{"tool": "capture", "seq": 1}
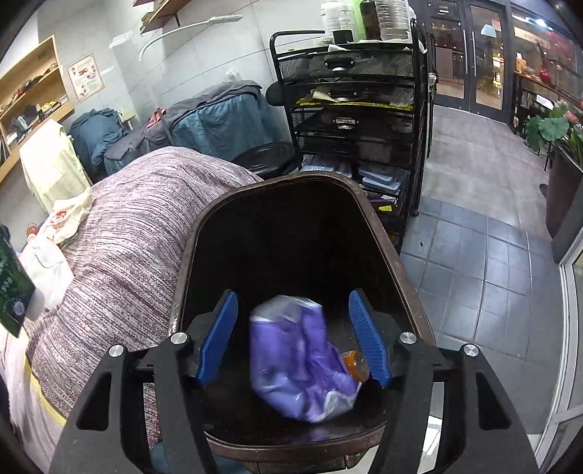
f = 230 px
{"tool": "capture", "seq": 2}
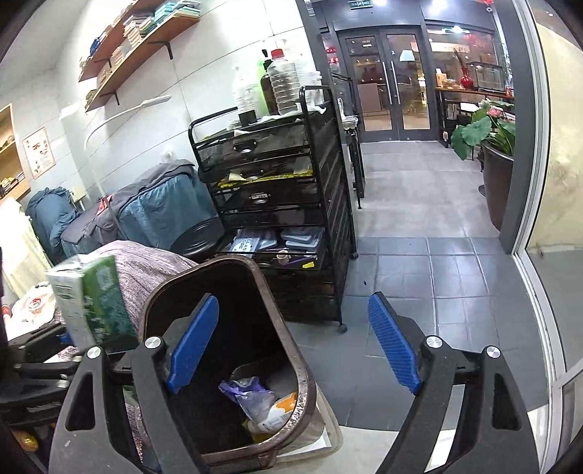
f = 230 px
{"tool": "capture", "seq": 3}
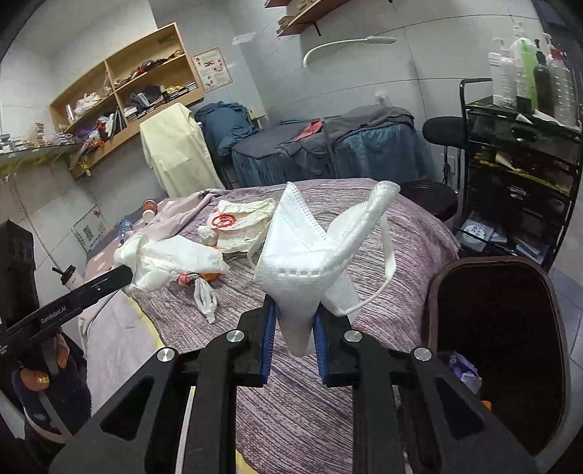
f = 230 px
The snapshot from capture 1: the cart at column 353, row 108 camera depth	45 cm.
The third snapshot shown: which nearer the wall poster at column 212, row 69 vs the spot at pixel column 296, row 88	The spot at pixel column 296, row 88.
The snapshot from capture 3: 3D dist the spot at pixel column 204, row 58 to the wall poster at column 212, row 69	20 cm.
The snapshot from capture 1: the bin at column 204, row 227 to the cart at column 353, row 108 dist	42 cm.
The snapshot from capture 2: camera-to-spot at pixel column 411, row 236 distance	128 cm.
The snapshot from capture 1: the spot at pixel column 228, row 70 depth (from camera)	107 cm.
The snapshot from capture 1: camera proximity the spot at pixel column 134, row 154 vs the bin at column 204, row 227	The bin at column 204, row 227.
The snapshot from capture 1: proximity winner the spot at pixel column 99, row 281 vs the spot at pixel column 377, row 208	The spot at pixel column 99, row 281.
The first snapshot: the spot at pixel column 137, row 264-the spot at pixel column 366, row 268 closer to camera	The spot at pixel column 137, row 264.
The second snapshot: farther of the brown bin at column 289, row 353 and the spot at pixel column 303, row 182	The spot at pixel column 303, row 182.
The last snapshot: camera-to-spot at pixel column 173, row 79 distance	150 cm.
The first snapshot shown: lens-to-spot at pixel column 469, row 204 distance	110 cm.
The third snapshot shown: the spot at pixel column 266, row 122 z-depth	277 cm.
